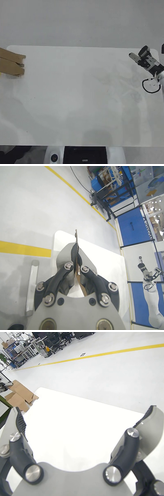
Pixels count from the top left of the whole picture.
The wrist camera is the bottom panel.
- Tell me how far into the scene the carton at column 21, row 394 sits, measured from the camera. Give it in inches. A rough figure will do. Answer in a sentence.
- The carton at column 21, row 394 appears at a camera distance of 26 in.
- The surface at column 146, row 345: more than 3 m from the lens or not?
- no
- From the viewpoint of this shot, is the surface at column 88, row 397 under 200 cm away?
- yes
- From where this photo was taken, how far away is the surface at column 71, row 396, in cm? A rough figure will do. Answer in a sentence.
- The surface at column 71, row 396 sits 52 cm from the camera.
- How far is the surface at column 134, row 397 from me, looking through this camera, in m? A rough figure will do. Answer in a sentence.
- The depth of the surface at column 134, row 397 is 1.08 m.
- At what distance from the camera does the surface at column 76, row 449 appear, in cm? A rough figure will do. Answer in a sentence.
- The z-distance from the camera to the surface at column 76, row 449 is 34 cm.
